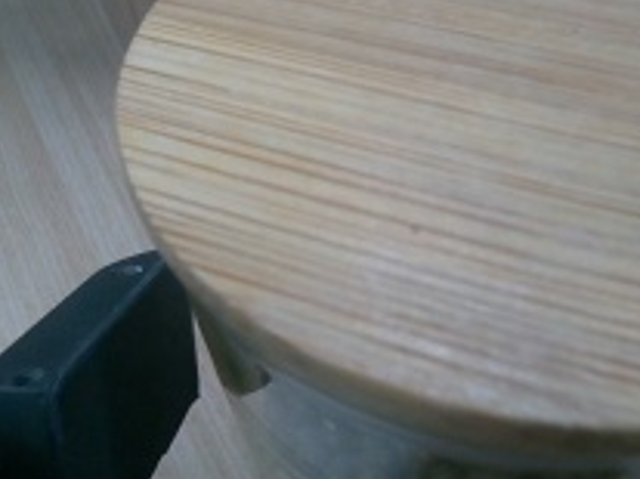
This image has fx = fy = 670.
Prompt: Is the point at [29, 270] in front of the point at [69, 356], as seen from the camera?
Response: No

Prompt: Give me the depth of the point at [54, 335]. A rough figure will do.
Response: 7 cm, roughly.

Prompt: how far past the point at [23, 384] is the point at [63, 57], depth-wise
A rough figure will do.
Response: Around 18 cm, I think.

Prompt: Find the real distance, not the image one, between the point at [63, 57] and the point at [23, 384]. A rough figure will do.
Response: Looks like 21 cm.

